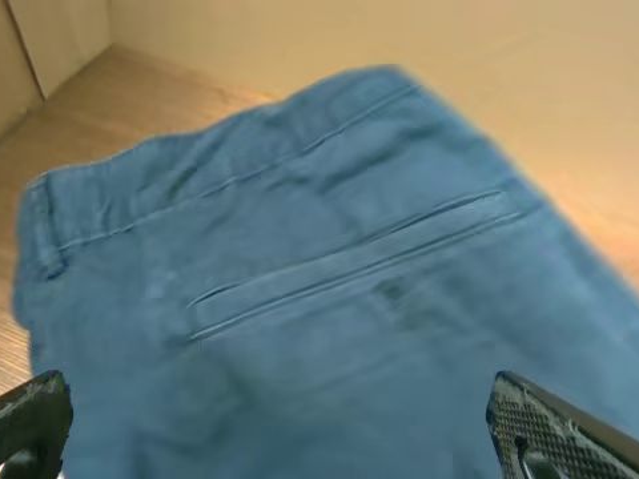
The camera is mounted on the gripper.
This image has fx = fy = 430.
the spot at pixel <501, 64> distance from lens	0.353 m.
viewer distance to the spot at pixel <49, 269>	0.276 m.
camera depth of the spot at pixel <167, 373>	0.243 m.
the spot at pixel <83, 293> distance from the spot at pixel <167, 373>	0.082 m.
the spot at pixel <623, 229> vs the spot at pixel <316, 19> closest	The spot at pixel <316, 19>.
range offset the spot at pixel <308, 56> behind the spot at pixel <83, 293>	0.128 m.
